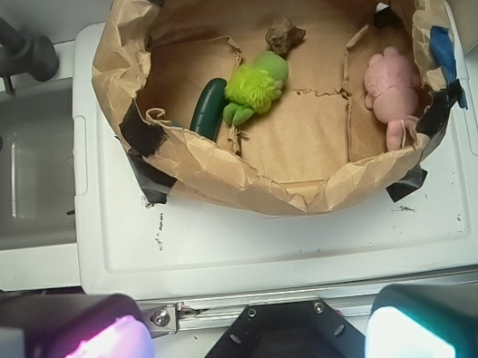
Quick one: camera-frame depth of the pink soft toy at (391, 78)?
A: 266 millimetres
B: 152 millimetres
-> A
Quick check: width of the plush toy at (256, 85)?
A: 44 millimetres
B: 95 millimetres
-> A
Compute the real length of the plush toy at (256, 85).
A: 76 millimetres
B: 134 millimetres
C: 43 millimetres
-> A
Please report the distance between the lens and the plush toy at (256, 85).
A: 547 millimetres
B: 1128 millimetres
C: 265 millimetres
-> C
